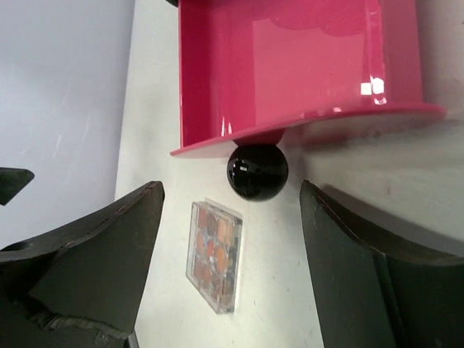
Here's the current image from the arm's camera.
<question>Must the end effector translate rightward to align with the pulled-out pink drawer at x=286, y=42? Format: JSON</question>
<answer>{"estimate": true}</answer>
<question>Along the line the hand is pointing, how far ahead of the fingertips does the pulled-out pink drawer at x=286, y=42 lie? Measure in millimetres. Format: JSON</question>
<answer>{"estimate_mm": 75}</answer>
